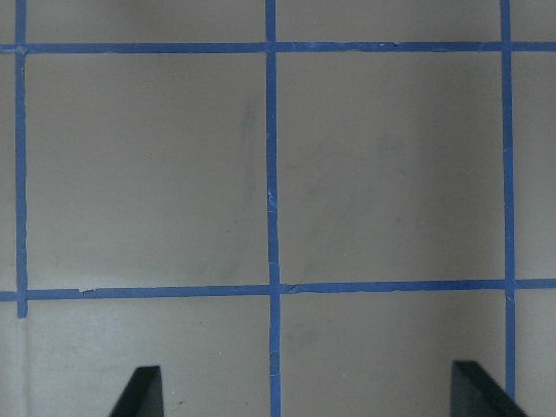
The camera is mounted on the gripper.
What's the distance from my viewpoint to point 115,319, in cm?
about 46.5cm
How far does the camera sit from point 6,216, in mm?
about 456mm
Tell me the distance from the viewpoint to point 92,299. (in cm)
about 46.3cm
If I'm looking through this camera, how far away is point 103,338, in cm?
about 46.5cm
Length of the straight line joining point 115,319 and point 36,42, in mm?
about 280mm
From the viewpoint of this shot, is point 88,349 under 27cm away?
no
